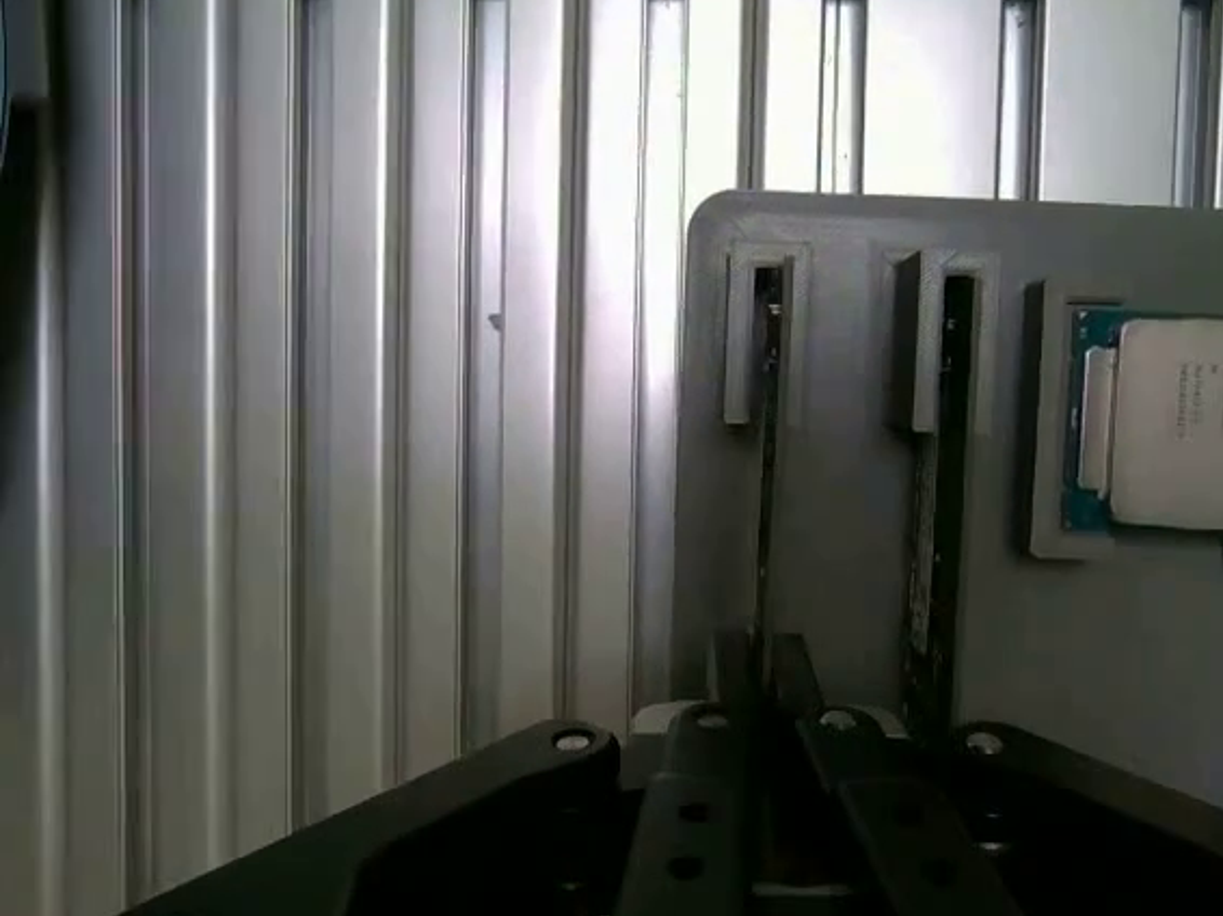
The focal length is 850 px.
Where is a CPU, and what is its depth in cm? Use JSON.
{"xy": [1198, 422], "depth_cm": 16.8}
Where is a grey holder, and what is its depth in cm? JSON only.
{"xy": [841, 541], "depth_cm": 18.5}
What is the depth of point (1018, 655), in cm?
18.4
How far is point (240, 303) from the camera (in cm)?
19.6
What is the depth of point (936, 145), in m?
0.190
